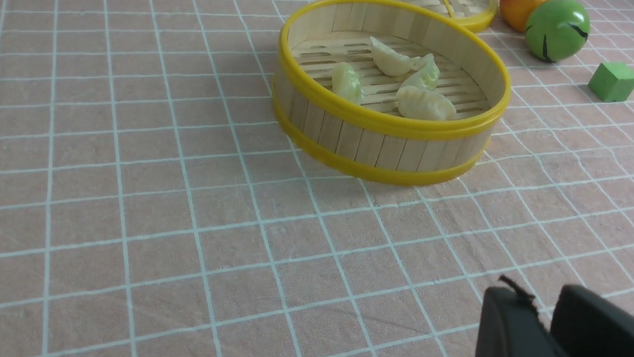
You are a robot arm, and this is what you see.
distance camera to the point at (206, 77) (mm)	538
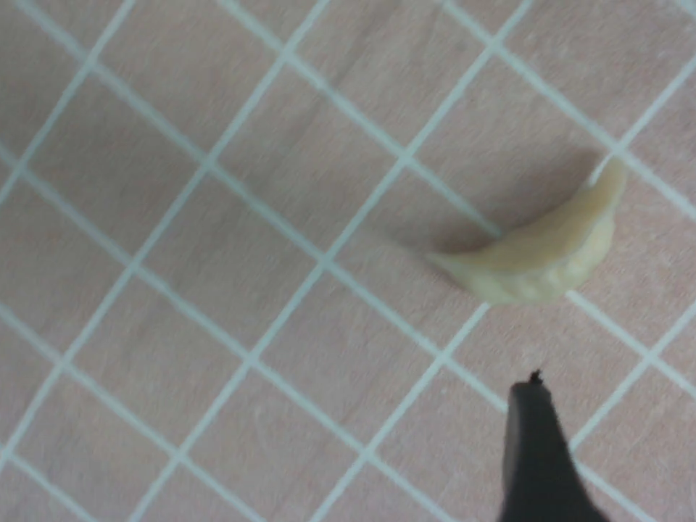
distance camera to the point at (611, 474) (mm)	202
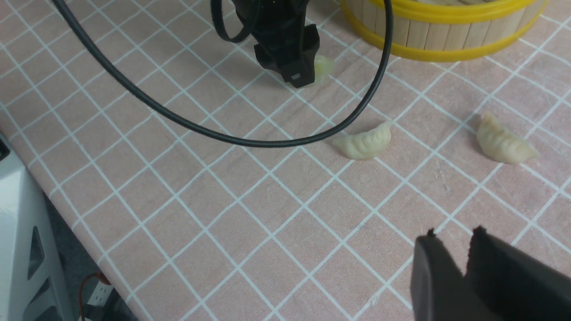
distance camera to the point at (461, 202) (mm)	345
